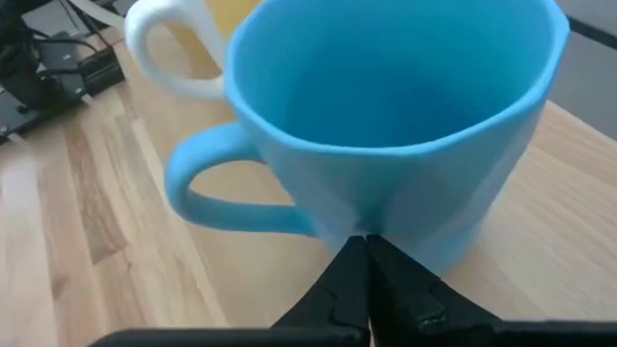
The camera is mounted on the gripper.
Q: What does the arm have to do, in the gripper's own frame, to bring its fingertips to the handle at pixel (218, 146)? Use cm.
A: left by 4.2, up by 2.8, forward by 1.1
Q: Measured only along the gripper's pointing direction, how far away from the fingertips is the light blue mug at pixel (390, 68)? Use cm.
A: 4.8
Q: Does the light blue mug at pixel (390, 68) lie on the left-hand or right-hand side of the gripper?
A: right
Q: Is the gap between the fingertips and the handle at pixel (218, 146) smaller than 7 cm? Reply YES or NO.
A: YES
